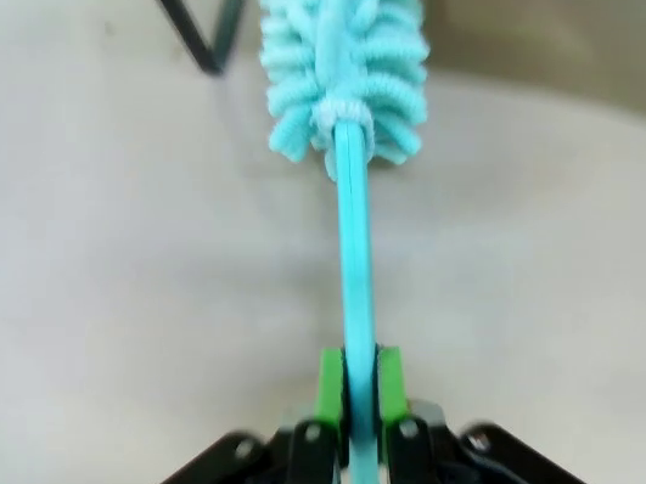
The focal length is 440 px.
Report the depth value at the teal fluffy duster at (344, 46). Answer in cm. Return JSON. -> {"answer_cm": 15}
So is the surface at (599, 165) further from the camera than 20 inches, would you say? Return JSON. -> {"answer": false}
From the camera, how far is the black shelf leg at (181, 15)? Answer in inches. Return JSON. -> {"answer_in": 7}
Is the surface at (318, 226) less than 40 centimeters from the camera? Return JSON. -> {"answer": true}
